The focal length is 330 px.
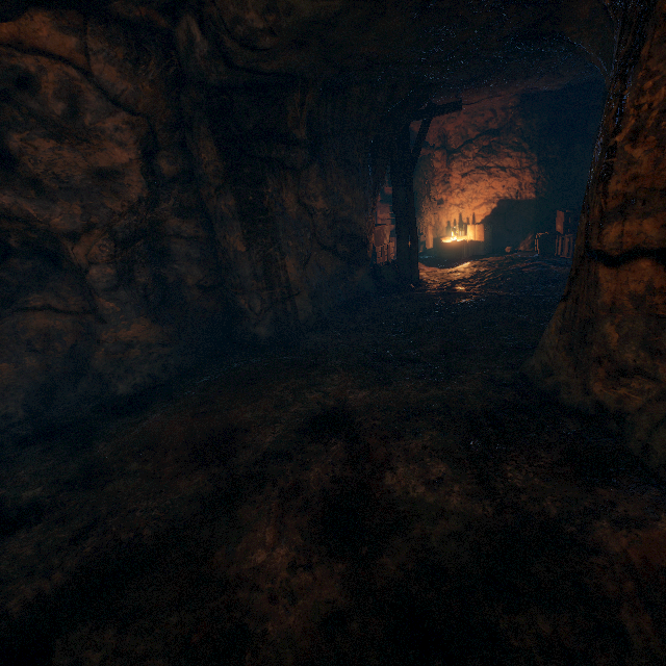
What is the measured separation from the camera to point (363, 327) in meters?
6.79

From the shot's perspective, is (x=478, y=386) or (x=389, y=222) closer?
(x=478, y=386)

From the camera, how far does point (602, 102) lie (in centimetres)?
657

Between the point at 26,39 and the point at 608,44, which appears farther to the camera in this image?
the point at 608,44

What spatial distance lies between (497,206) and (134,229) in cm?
1141

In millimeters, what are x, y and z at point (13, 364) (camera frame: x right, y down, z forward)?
(-5030, 499, 5234)

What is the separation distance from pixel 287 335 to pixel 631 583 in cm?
579

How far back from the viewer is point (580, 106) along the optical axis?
9.53 metres

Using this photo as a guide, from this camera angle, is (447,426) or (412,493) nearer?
(412,493)

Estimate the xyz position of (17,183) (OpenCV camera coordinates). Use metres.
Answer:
(-4.56, -2.16, 4.81)

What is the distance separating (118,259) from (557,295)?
28.3 ft

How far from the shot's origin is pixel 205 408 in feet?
14.7

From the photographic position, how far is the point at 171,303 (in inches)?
274

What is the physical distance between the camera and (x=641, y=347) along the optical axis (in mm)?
2730

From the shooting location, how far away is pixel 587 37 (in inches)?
179

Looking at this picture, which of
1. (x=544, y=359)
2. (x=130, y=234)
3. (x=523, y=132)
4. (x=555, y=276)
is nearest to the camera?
(x=544, y=359)

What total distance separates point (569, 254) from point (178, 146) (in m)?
10.1

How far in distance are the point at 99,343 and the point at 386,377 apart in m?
4.80

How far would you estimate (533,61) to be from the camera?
675 centimetres

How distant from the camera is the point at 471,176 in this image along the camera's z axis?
1191 centimetres

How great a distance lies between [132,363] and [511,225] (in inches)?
475

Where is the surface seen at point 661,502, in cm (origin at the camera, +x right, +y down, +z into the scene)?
(236, 122, 240)

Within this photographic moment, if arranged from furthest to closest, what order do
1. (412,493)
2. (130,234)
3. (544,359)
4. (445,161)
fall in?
(445,161)
(130,234)
(544,359)
(412,493)
